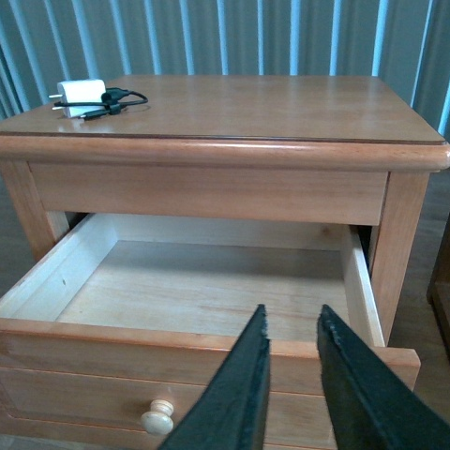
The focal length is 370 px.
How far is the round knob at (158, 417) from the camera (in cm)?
28.1
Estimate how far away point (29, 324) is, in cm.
27.4
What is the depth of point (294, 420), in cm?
28.3
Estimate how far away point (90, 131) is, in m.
0.368
